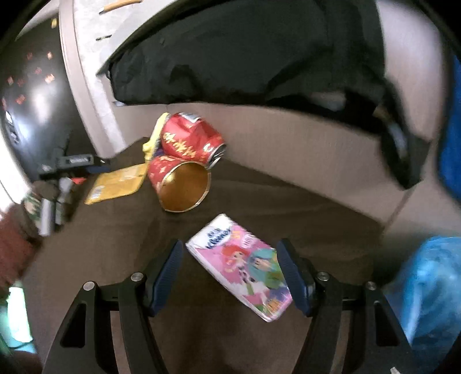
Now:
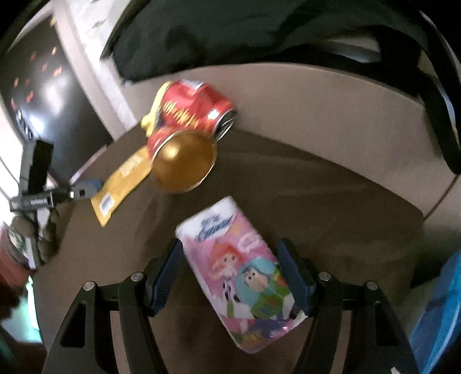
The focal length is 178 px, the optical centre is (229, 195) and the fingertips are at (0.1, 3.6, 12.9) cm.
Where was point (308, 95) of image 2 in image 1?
[289, 135]
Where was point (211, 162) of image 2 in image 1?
[206, 188]
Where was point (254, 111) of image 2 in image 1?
[241, 146]
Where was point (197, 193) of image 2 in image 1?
[194, 212]
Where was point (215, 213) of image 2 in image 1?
[216, 227]
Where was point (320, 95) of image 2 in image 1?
[299, 136]
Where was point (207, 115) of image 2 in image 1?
[203, 148]
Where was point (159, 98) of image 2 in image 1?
[159, 127]
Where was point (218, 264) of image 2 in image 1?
[230, 259]
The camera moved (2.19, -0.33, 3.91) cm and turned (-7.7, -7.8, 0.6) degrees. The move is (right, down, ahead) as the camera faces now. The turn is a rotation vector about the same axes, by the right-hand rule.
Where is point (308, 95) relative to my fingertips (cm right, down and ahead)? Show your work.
In image 1: (289, 135)
Lens distortion: too large to triangulate
Estimated depth ~ 13.9 cm
Right of the camera ~ 7.7 cm
Down from the camera ~ -9.6 cm
Offset = (right, down, depth) - fingertips = (7.7, -9.6, 13.9) - (0.1, 3.6, 12.9) = (7.6, -13.2, 1.0) cm
If I closed now, would that point be between the fingertips? no
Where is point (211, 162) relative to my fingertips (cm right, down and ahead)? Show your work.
In image 1: (206, 188)
Lens distortion: small
Without the rotation = (206, 188) rotated by (7.7, 7.8, -0.6) degrees = (230, 164)
Disparity in x = 230 - 211 = 19 px
Pixels from centre = 230 - 229 = 1 px
Depth = (focal length * move right - pixels from centre * move ahead) / disparity = (178 * 2.19 - 1 * 3.91) / 19 = (389.82 - 3.91) / 19 = 385.91 / 19 = 20.3 cm
Right of the camera = (x - centre x) * depth / focal length = (211 - 229) * 20.3 / 178 = -2.1 cm
Down from the camera = (y - centre y) * depth / focal length = (162 - 195) * 20.3 / 178 = -3.8 cm
Offset = (right, down, depth) - fingertips = (-2.1, -3.8, 20.3) - (0.1, 3.6, 12.9) = (-2.2, -7.4, 7.4) cm
If I closed now, would that point be between the fingertips? no
